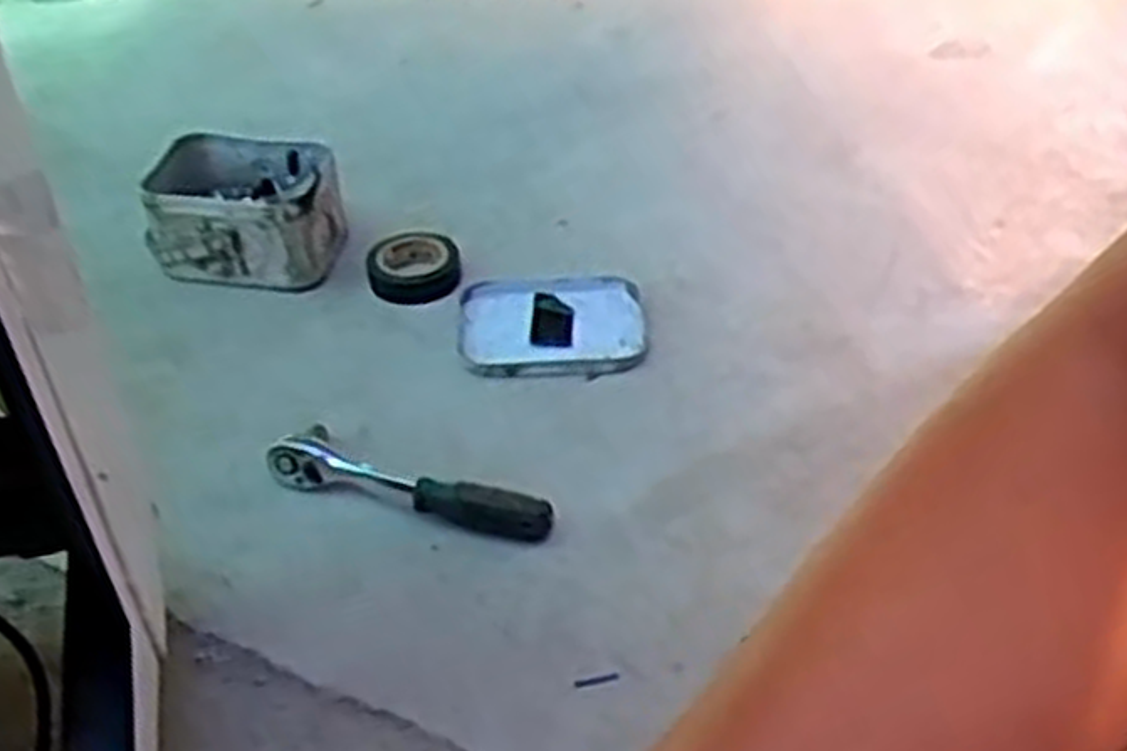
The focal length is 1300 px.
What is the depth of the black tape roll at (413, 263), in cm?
79.3
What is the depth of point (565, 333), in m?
0.749
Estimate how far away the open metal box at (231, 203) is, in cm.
79.0
